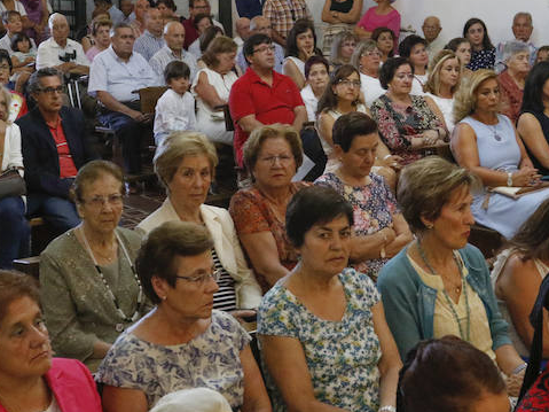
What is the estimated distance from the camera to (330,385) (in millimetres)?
2708

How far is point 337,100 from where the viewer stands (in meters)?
5.70

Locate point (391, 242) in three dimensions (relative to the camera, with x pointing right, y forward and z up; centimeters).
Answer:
(44, 404, -14)

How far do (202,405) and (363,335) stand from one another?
106 cm

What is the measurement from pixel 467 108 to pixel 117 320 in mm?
2577

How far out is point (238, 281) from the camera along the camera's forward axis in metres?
3.71

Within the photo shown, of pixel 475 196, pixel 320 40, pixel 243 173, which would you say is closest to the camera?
pixel 475 196

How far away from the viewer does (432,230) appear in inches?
120

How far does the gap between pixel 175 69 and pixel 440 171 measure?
4145 mm

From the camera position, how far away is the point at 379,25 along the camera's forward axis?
33.2 feet

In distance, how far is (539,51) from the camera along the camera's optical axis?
26.9 feet

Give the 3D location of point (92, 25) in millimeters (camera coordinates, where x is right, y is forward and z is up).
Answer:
(-1789, 10518, 1769)

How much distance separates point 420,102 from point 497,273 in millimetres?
2922

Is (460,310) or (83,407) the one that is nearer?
(83,407)

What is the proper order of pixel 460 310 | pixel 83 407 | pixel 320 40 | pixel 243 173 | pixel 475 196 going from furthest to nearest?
pixel 320 40 > pixel 243 173 > pixel 475 196 > pixel 460 310 > pixel 83 407

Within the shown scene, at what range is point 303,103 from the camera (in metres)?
6.96

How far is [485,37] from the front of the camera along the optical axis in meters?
9.21

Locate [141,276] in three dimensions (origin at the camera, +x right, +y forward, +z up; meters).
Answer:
(-0.32, 2.62, -0.17)

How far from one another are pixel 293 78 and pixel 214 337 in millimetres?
5554

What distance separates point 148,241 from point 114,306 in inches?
26.6

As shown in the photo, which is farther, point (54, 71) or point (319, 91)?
point (319, 91)

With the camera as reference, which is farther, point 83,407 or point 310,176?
point 310,176

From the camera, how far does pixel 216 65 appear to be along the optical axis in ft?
24.4
